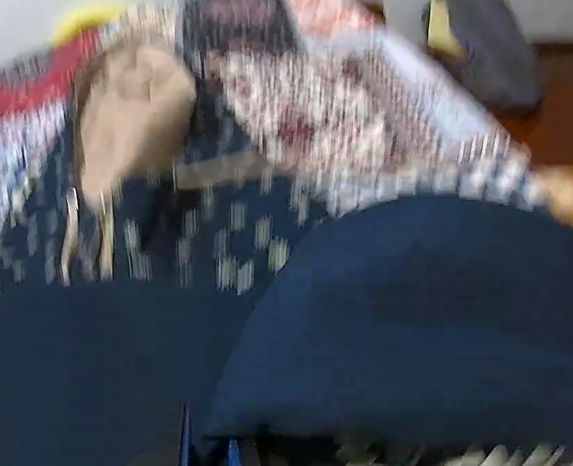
Operator: How far off is the spot @ (x=481, y=37) from whoever took this picture? Answer in mm.
Robot: 1031
Operator: What's the distance from my viewpoint to the spot at pixel (x=490, y=367)? Answer in mm.
Robot: 109
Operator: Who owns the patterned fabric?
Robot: I can't tell who owns it from the photo.
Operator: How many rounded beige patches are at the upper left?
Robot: Just one.
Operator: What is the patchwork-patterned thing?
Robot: It looks like a patchwork fabric cover, perhaps a quilt.
Operator: I'm wondering how far the spot at pixel (x=432, y=4) is from the spot @ (x=481, y=37). Answer in mm.
Robot: 216
